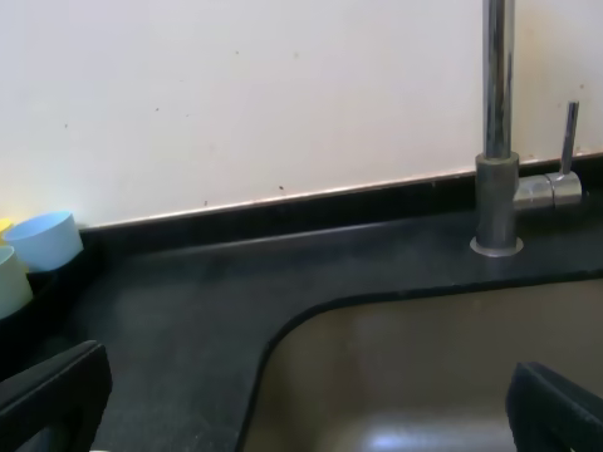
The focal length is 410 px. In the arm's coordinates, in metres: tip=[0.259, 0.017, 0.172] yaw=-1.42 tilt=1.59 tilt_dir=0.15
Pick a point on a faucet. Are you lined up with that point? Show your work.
Faucet: pixel (495, 138)
Going straight down, the gripper lands: below the picture
Error right in the picture: about 0.152 m
Error up in the picture: about 0.296 m
Picture right, in the arm's axes = (cos(yaw), sin(yaw)) = (cos(-1.42), sin(-1.42)) = (0.150, -0.989)
Picture up, in the arm's axes = (-sin(yaw), cos(yaw)) = (0.989, 0.150)
Move = error right * picture right + error up * picture up = 0.152 * (0.150, -0.989) + 0.296 * (0.989, 0.150) = (0.316, -0.106) m
New position = tip + move = (0.259, 0.017) + (0.316, -0.106) = (0.575, -0.089) m
Distance to move = sqrt(0.316^2 + (-0.106)^2) = 0.333 m
Lined up (within 0.02 m)? 0.333 >= 0.02, so no
